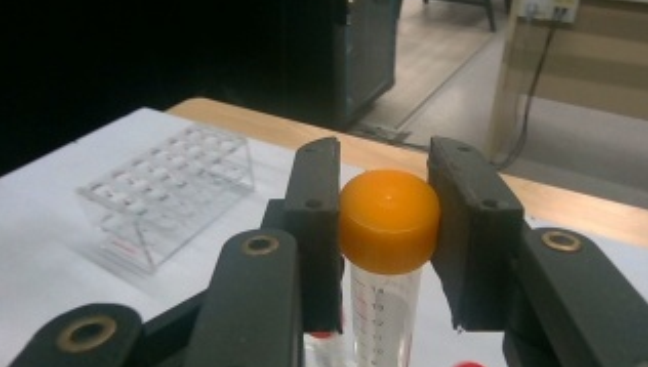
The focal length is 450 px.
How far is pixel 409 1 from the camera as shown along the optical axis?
4.13 m

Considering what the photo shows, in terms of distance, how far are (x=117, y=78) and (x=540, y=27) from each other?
1.31m

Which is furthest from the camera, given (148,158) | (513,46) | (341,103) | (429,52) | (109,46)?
(429,52)

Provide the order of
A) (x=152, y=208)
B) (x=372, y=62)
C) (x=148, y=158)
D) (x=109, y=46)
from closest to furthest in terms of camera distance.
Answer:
(x=152, y=208) → (x=148, y=158) → (x=109, y=46) → (x=372, y=62)

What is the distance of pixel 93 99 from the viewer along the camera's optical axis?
126.0cm

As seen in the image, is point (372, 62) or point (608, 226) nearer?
point (608, 226)

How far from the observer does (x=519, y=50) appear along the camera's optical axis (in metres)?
1.46

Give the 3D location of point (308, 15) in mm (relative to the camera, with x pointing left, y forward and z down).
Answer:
(51, 1535, -579)

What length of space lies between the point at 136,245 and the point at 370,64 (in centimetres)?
172.7

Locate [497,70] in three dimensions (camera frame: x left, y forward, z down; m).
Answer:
(-1.059, 2.649, -0.689)

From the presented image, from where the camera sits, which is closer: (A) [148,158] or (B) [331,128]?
(A) [148,158]

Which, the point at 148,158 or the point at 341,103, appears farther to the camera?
the point at 341,103

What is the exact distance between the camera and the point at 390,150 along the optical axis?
63.4 centimetres

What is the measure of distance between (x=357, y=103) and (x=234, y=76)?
59.2 cm

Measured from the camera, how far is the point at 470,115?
85.55 inches

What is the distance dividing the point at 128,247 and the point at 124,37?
1.05 metres

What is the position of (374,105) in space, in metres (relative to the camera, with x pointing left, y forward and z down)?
(-0.261, 2.278, -0.400)

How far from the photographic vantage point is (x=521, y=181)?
1.836 feet

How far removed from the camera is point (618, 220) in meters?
0.49

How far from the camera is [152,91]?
144.1 centimetres

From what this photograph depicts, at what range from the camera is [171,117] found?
708mm

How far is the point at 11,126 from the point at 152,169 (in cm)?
84.0

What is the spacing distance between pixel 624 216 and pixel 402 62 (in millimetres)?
2436
